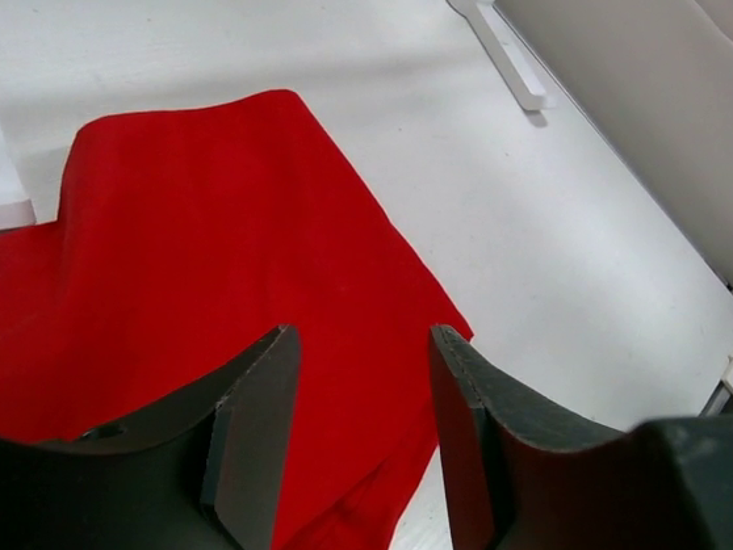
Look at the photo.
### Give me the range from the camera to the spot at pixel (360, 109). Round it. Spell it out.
eighteen inches

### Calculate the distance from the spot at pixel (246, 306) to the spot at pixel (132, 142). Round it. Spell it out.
four inches

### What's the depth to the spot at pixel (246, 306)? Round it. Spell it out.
twelve inches

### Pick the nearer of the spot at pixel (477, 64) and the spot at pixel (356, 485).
the spot at pixel (356, 485)

